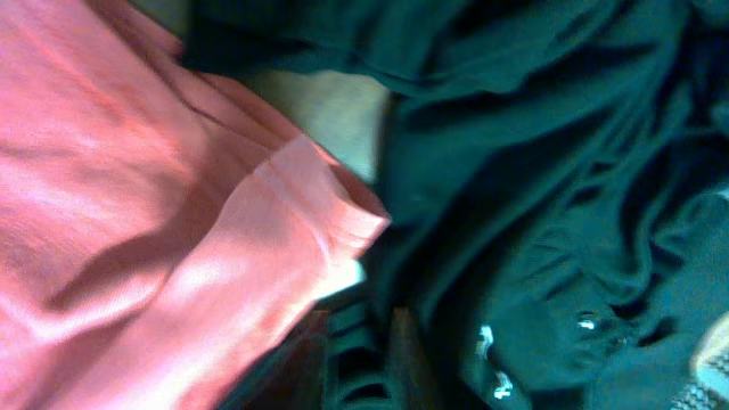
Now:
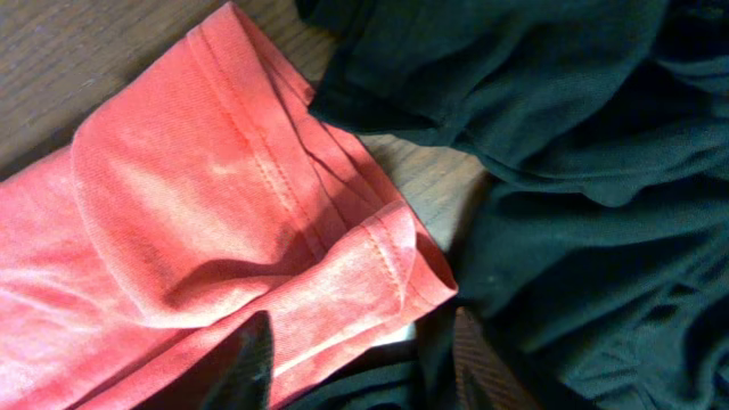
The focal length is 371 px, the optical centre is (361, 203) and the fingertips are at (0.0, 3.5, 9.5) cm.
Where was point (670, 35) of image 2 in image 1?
out of view
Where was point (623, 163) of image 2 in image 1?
[507, 40]
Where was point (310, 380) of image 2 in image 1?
[261, 348]
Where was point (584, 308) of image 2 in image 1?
[510, 205]
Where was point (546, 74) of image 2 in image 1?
out of view
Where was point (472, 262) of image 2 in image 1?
[395, 186]
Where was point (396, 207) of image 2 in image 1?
[296, 145]
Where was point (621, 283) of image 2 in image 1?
[541, 173]
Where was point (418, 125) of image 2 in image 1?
[293, 50]
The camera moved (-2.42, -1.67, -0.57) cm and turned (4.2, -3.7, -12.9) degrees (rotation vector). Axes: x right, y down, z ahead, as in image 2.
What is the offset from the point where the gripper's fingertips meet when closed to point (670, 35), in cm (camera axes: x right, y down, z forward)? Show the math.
In image 1: out of view, so can't triangulate
Depth ~ 12.2 cm
Right of the camera ~ 10.3 cm
Down from the camera ~ -5.6 cm
Offset = (right, down, depth) - fingertips = (10.3, -5.6, 12.2) - (0.0, 3.5, 9.5) = (10.3, -9.1, 2.7) cm
Between the fingers? no
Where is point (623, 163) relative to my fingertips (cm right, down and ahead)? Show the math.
In image 1: (507, 40)
Lens distortion: small
With the camera's turn undone = (507, 40) rotated by (-4.2, 3.7, 12.9) degrees = (561, 106)
Parallax in x = 561 - 623 = -62 px
Pixels from centre = 561 - 361 = 200 px
Depth = (focal length * move right - pixels from centre * move ahead) / parallax = (371 * (-2.42) - 200 * (-0.57)) / (-62) = (-897.82 - (-114)) / (-62) = -783.82 / (-62) = 12.6 cm
Right of the camera = (x - centre x) * depth / focal length = (623 - 361) * 12.6 / 371 = 8.9 cm
Down from the camera = (y - centre y) * depth / focal length = (163 - 203) * 12.6 / 371 = -1.4 cm
Offset = (right, down, depth) - fingertips = (8.9, -1.4, 12.6) - (0.0, 3.5, 9.5) = (8.9, -4.9, 3.1) cm
Between the fingers? no
